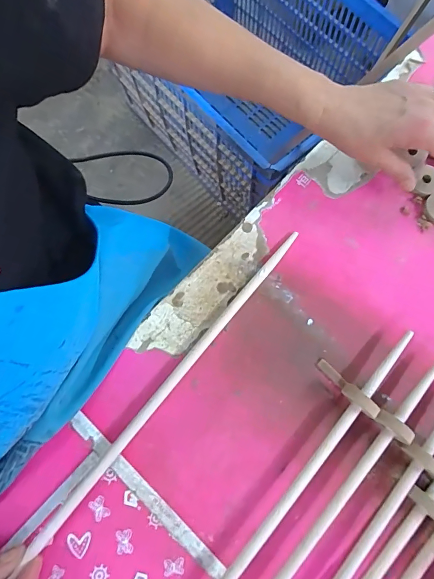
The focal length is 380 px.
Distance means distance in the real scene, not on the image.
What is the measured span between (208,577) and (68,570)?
118 mm

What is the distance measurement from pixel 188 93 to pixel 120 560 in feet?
2.335

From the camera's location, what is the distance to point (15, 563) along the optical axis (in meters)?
0.326

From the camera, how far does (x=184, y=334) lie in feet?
1.245

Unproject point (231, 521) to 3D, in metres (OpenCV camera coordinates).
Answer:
(0.014, 0.200, 0.351)

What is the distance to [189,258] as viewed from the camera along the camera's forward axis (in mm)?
463

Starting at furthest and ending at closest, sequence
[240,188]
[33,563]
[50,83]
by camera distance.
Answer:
1. [240,188]
2. [33,563]
3. [50,83]

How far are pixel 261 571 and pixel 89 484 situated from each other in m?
0.167

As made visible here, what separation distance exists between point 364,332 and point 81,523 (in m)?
0.307

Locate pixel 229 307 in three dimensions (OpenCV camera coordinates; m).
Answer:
(0.014, 0.015, 0.378)

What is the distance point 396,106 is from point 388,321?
0.667 ft

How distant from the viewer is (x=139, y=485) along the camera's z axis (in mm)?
359

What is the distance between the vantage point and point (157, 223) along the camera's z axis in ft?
1.530

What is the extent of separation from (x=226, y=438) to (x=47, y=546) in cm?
17.2

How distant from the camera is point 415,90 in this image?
0.313 m

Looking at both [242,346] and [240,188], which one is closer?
[242,346]

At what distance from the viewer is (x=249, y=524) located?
1.147 ft

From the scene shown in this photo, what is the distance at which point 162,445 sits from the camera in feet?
1.191

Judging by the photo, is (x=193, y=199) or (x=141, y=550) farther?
(x=193, y=199)

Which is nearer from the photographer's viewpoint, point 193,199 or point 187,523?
point 187,523

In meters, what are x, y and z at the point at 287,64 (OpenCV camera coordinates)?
(0.063, -0.198, 0.307)

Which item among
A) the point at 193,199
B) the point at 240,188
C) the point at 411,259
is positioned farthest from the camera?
the point at 193,199

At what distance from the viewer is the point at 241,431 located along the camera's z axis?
36.2cm
